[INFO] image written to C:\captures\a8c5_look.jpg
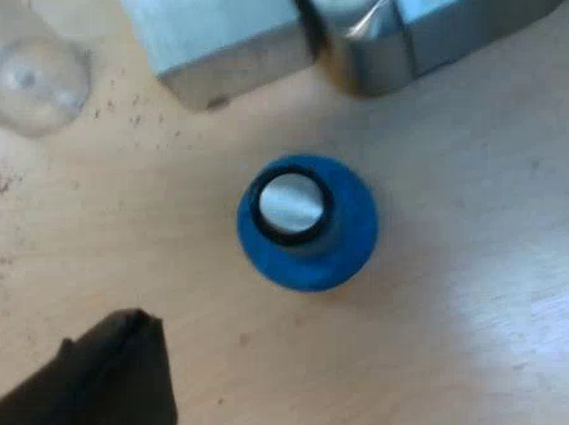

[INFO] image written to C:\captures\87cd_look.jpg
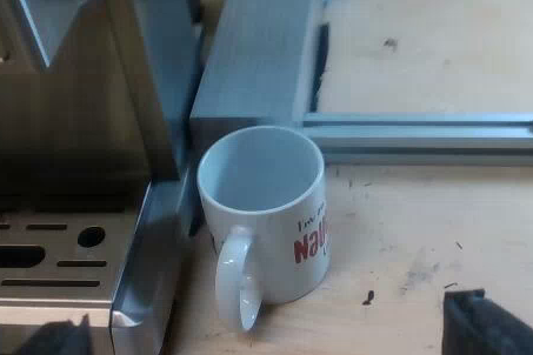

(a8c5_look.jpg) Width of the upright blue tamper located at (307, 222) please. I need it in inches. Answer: 2.0
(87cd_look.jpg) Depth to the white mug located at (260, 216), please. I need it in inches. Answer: 17.0
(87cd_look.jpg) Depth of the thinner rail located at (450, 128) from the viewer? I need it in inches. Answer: 21.7
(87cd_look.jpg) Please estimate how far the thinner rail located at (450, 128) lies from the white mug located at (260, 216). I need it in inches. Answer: 7.9
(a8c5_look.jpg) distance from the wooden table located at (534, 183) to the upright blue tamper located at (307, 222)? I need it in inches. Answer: 4.3
